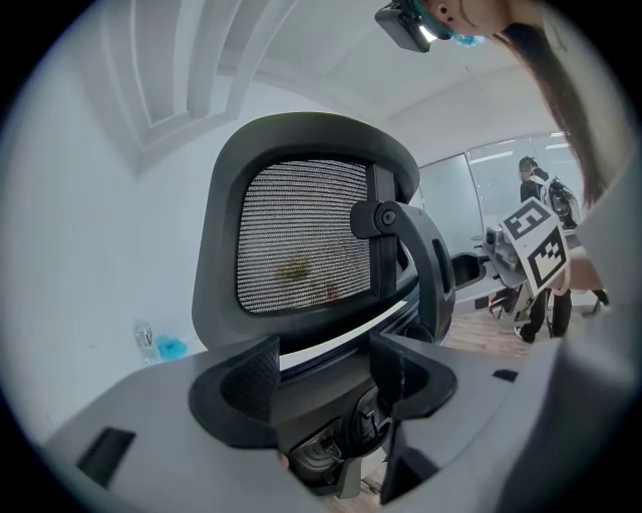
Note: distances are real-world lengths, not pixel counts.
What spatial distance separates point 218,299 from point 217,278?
15mm

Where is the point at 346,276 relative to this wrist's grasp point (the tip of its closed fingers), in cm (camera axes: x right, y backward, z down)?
(1.2, -1.0, -3.7)

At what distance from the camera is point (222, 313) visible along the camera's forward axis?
0.09 meters

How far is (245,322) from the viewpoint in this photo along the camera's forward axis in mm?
91

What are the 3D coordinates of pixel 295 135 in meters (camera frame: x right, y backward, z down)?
(-0.019, -0.091, -0.086)

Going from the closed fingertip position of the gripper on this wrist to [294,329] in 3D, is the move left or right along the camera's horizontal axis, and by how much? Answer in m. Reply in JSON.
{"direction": "left", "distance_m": 0.027}

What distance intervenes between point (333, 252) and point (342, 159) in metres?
0.08

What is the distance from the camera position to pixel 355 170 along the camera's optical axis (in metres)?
0.11

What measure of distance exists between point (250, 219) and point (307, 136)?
7.4 cm

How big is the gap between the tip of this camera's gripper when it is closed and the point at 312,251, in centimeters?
5.8

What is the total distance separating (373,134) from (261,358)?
0.17 meters

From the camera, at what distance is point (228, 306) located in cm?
9.1

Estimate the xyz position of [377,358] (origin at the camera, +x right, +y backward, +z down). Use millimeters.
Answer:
(32, -74, 58)

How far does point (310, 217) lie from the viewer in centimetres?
11.1

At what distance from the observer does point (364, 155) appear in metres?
0.11

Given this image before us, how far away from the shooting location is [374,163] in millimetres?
115

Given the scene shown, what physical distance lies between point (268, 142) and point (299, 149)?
0.02 meters

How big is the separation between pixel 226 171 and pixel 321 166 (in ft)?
0.23

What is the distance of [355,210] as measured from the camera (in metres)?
0.12

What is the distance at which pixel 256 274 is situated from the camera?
0.10 meters

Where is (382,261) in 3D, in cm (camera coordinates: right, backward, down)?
(5.1, -12.3, 0.4)
